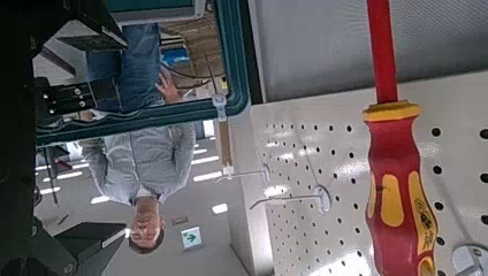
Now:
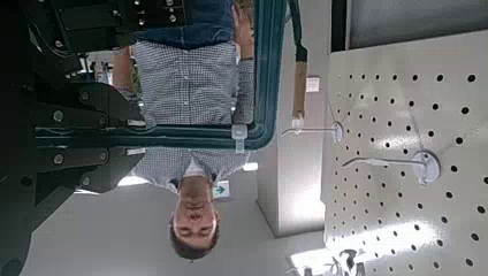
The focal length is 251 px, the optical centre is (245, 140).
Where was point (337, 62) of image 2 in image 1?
[257, 114]
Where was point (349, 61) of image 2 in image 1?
[264, 113]
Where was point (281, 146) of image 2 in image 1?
[245, 185]
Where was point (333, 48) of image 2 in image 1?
[253, 102]
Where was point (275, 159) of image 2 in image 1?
[242, 198]
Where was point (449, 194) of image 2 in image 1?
[339, 220]
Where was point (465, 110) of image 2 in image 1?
[333, 152]
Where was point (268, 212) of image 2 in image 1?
[243, 254]
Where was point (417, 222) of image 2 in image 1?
[328, 247]
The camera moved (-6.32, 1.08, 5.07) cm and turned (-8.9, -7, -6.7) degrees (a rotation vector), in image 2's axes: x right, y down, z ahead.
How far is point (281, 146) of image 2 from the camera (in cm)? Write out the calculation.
Same point in image 1: (245, 185)
Lens distortion: small
Without the rotation = (245, 185) rotated by (8.9, 7, 6.7) degrees = (273, 147)
Disparity in x = 273 − 281 = -8 px, too small to triangulate
Estimated depth ≈ 220.7 cm
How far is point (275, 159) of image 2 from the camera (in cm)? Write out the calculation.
Same point in image 1: (242, 198)
Lens distortion: small
Without the rotation = (242, 198) rotated by (8.9, 7, 6.7) degrees = (268, 159)
Disparity in x = 268 − 275 = -7 px, too small to triangulate
Estimated depth ≈ 231.7 cm
